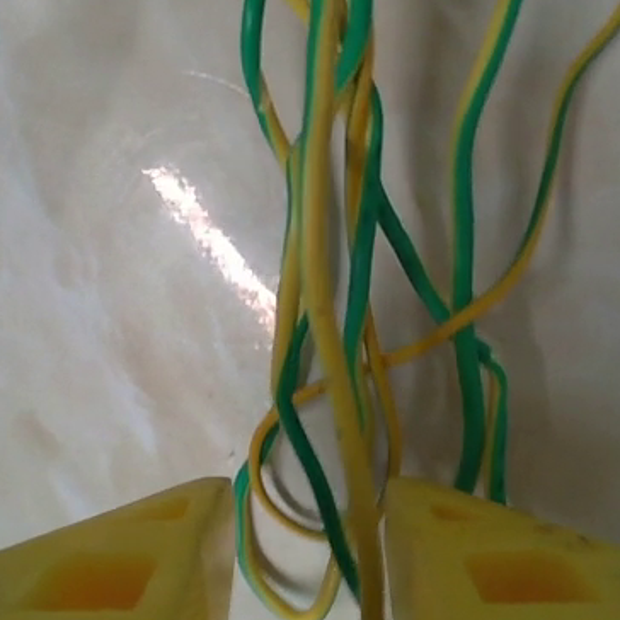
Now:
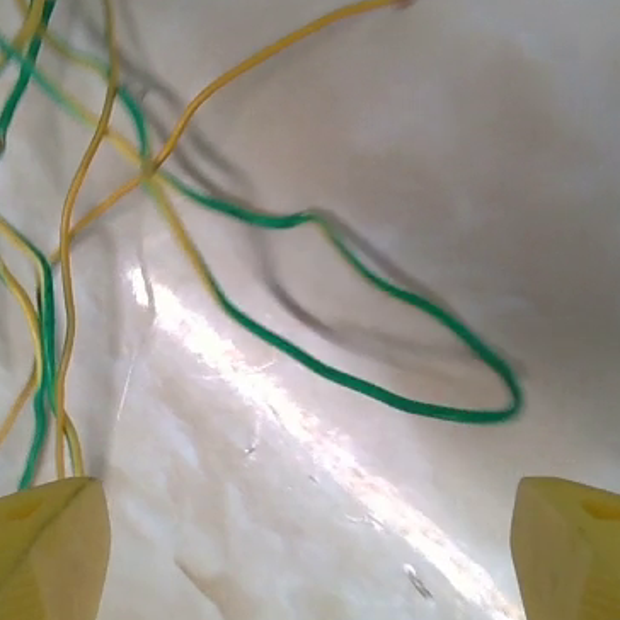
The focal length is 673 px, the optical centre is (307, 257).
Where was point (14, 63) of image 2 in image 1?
out of view
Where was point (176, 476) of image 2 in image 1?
[124, 461]
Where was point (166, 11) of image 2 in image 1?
out of view
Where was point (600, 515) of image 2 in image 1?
on the gripper
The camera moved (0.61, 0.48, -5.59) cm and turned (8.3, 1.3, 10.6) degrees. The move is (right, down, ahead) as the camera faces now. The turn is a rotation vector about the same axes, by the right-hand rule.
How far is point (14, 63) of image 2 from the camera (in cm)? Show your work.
In image 1: out of view, so can't triangulate
Estimated depth ≈ 17.7 cm
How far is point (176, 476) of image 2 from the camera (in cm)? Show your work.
In image 1: (124, 461)
Lens distortion: small
With the camera's turn undone = (124, 461) rotated by (-8.3, -1.3, -10.6) degrees = (149, 609)
Parallax in y = 609 - 476 = 133 px
Pixels from centre = 609 - 257 = 352 px
Depth = (focal length * move down - pixels from centre * move ahead) / parallax = (673 * 0.48 - 352 * (-5.59)) / 133 = (323.04 - (-1967.68)) / 133 = 2290.72 / 133 = 17.2 cm
